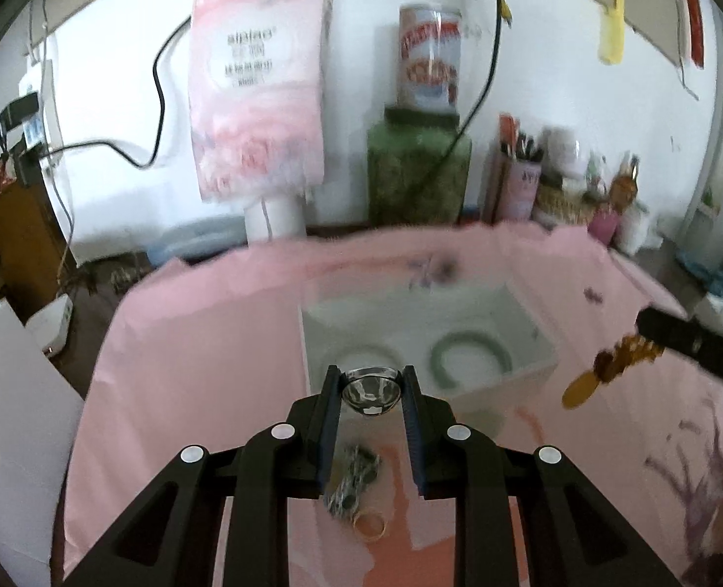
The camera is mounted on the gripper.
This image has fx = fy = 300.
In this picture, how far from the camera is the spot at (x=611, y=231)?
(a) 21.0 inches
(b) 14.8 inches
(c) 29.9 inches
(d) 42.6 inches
(b) 14.8 inches
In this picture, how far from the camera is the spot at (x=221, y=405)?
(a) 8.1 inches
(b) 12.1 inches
(a) 8.1 inches
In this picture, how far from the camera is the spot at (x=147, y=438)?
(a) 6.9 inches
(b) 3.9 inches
(a) 6.9 inches
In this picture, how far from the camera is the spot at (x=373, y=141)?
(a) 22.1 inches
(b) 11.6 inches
(b) 11.6 inches
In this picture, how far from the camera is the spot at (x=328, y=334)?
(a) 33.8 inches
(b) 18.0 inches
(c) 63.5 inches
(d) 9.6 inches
(d) 9.6 inches
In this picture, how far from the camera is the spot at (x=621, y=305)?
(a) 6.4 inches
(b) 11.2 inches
(b) 11.2 inches
